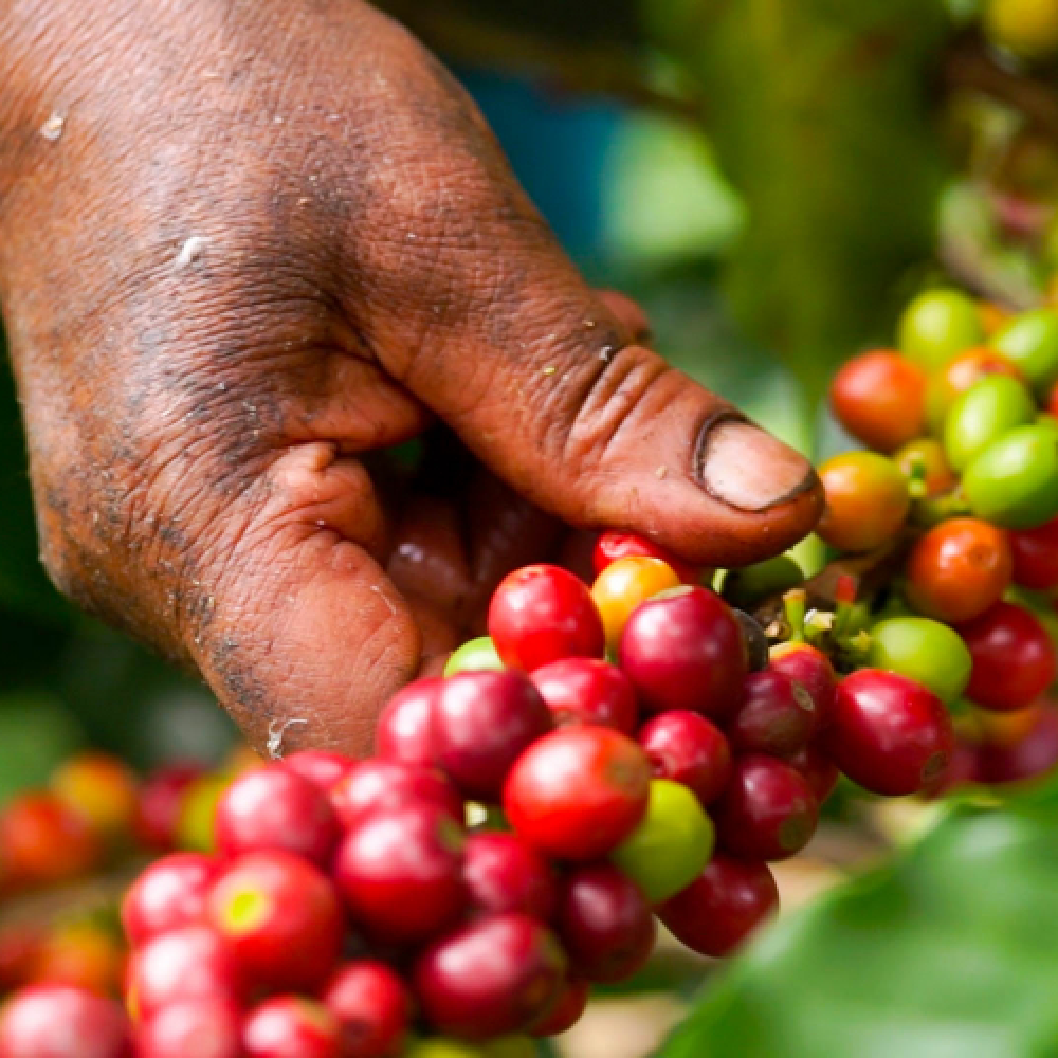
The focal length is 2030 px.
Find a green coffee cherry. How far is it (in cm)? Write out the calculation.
Pixel: (667, 843)
Edge pixels: (648, 898), (686, 788)
Apparent size = √((686 - 648)² + (898 - 788)²) = 116 px
True size ≈ 1.3 cm
Depth = focal length · true size / apparent size = 2030 · 1.3 / 116 = 22.8 cm
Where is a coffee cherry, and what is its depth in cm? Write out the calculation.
Pixel: (489, 976)
Edge pixels: (420, 1001), (561, 951)
Apparent size = √((561 - 420)² + (1001 - 951)²) = 150 px
True size ≈ 1.5 cm
Depth = focal length · true size / apparent size = 2030 · 1.5 / 150 = 20.3 cm
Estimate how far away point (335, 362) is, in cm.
33.1
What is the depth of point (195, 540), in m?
0.313
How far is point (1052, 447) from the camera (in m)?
0.298
